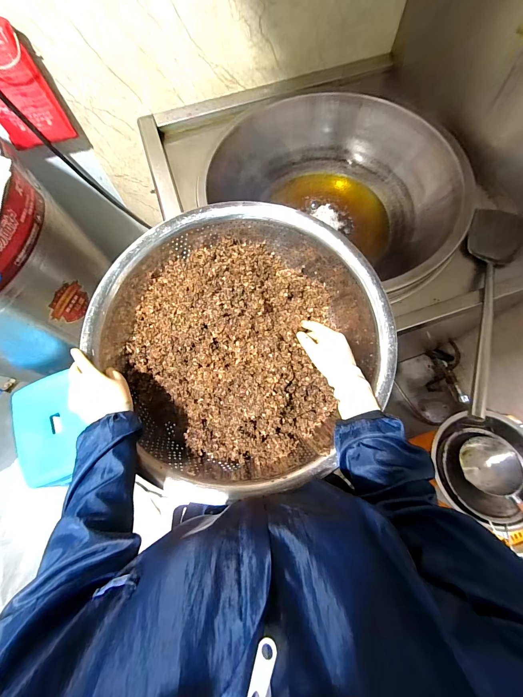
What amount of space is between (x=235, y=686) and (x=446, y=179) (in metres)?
1.160

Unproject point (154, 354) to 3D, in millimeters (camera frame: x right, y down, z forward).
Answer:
(-227, 13, 600)

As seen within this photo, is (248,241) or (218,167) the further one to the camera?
(218,167)

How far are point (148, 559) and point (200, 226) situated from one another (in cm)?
57.3

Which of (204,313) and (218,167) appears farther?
(218,167)

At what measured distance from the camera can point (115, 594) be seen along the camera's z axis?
0.737 feet

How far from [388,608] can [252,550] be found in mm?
103

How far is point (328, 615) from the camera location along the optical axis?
0.189m

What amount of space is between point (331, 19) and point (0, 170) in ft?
3.632

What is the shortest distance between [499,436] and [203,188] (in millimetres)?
1305

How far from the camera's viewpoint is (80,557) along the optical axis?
296mm

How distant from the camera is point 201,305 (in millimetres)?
584

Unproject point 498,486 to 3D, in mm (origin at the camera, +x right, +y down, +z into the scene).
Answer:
(829, 481, 984)

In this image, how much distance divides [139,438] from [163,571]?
290mm

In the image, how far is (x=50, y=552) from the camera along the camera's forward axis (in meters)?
0.314

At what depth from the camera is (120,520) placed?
35.7cm

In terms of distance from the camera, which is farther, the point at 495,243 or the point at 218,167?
the point at 218,167

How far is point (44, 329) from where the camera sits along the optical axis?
0.891 m

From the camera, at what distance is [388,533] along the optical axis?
0.817 ft

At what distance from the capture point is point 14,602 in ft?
0.888

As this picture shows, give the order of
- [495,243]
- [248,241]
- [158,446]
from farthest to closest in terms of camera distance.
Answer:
[495,243], [248,241], [158,446]

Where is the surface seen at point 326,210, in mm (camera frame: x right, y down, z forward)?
(235, -499, 1018)

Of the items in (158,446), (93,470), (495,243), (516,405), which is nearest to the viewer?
(93,470)
